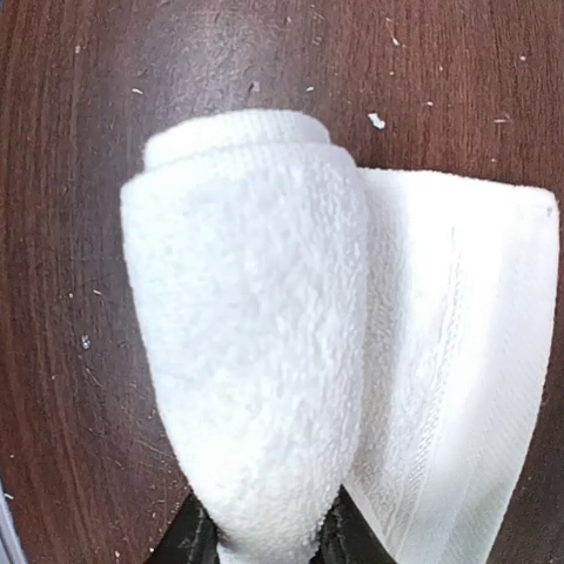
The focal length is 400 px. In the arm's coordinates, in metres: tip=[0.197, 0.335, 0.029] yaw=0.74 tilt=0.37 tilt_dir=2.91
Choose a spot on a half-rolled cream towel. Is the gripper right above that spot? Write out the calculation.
Half-rolled cream towel: pixel (257, 340)
Where the gripper would land: (269, 493)
Error right in the picture ≈ 0.003 m
Error up in the picture ≈ 0.048 m
Picture right, in the arm's axes = (cos(yaw), sin(yaw)) = (cos(0.74), sin(0.74)) = (0.738, 0.674)
Picture up, in the arm's axes = (-sin(yaw), cos(yaw)) = (-0.674, 0.738)
Move = error right × picture right + error up × picture up = 0.003 × (0.738, 0.674) + 0.048 × (-0.674, 0.738) = (-0.030, 0.037) m
New position = tip + move = (0.197, 0.335) + (-0.030, 0.037) = (0.167, 0.372) m
Length of the move = √((-0.030)² + 0.037²) = 0.048 m
Lined up (within 0.02 m)? 0.048 ≥ 0.02, so no
